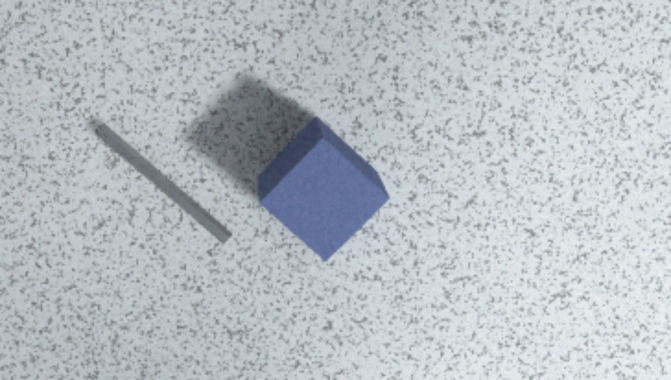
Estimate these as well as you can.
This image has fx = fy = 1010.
Please tell me the depth of the spot at [469, 122] as seen from the camera.
Options: 47.3 cm | 23.0 cm
Answer: 47.3 cm
What depth does the camera see the cube at [321, 189] at?
Options: 43.5 cm | 24.6 cm | 7.8 cm | 13.9 cm
Answer: 43.5 cm
For this image, determine the depth of the spot at [117, 183].
Options: 28.7 cm | 46.7 cm
Answer: 46.7 cm
How far away does the spot at [128, 2] sit from the point where this was shot?
Options: 72.1 cm | 44.2 cm
Answer: 44.2 cm
